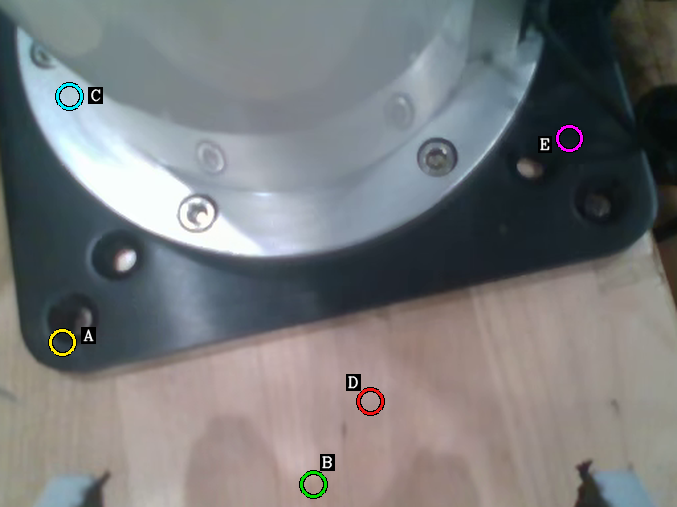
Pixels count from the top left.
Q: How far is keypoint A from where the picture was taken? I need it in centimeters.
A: 18.8 cm
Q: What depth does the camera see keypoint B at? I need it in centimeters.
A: 17.9 cm
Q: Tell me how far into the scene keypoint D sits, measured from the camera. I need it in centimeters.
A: 18.2 cm
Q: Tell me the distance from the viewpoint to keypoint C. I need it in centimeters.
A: 18.8 cm
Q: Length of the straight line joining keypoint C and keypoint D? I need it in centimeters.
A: 9.7 cm
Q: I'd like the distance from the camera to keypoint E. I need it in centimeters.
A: 18.7 cm
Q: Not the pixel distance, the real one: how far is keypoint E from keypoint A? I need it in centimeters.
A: 12.6 cm
